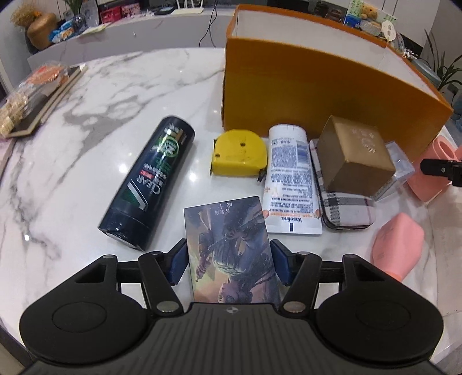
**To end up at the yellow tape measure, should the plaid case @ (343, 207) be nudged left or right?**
Left.

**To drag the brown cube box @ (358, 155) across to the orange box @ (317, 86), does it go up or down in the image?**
Up.

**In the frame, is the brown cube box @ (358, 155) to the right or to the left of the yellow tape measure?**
Right.

